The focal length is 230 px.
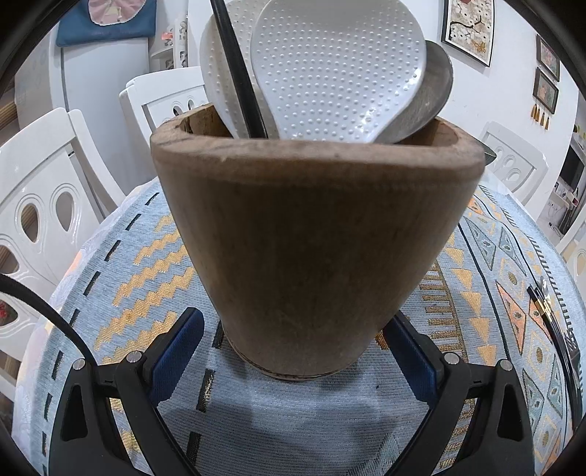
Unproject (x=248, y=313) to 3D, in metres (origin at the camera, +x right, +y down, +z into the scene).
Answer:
(-0.013, 0.019, 0.063)

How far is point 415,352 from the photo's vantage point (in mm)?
76

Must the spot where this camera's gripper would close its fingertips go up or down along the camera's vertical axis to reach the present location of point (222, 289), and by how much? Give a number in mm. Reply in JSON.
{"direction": "up", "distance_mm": 23}

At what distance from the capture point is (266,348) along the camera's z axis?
0.08 meters

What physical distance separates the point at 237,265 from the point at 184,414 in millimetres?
110

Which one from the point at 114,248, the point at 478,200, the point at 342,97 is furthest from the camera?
the point at 478,200

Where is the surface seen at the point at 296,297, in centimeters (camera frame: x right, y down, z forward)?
(0.1, 1.2, 5.1)

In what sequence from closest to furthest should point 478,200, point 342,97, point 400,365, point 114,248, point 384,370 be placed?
1. point 342,97
2. point 400,365
3. point 384,370
4. point 114,248
5. point 478,200

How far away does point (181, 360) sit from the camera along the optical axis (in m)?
0.09

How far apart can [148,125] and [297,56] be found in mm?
391

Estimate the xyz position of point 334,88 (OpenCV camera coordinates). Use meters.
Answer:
(0.015, -0.057, 0.066)

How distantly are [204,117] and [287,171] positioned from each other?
57 mm

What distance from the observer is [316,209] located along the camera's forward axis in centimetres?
3.3

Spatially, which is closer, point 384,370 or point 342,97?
point 342,97

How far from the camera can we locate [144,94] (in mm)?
275

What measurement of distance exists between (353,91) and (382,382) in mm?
148

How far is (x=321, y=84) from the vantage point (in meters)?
0.07

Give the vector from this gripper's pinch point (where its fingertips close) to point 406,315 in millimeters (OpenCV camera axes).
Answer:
(82, 15, 13)

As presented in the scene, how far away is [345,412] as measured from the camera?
0.322 feet

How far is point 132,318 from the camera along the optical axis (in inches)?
4.91

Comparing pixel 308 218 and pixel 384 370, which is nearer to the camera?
pixel 308 218

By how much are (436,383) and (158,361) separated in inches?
4.03

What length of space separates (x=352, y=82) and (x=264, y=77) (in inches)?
1.25

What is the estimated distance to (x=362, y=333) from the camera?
74 mm

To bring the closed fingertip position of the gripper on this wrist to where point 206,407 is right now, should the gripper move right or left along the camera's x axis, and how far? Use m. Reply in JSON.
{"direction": "left", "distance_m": 0.048}

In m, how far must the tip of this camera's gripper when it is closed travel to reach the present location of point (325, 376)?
0.05

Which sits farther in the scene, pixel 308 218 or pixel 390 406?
pixel 390 406
